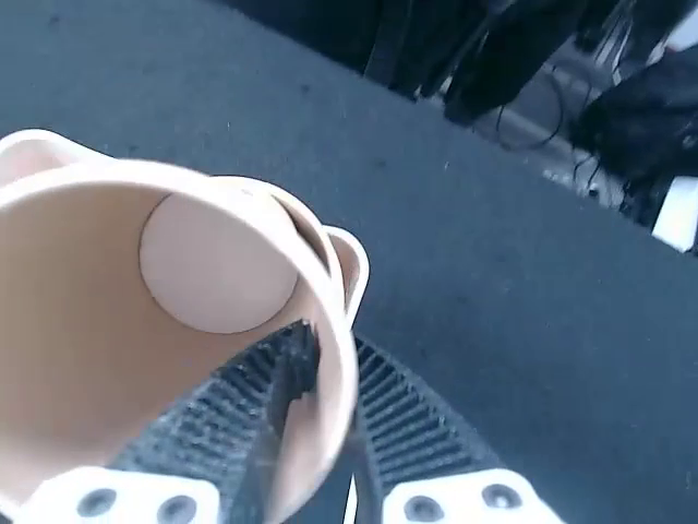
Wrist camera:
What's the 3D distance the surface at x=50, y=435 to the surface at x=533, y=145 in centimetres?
124 centimetres.

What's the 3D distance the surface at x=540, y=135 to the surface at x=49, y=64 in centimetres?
110 centimetres.

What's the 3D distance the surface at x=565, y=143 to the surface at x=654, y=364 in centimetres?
100 centimetres.

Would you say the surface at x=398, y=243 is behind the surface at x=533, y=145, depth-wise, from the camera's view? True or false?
False.

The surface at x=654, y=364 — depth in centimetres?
33 centimetres.

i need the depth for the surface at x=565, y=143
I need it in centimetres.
121 centimetres.

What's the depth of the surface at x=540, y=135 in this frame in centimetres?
121 centimetres.

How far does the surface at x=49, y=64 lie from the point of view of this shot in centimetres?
37 centimetres.

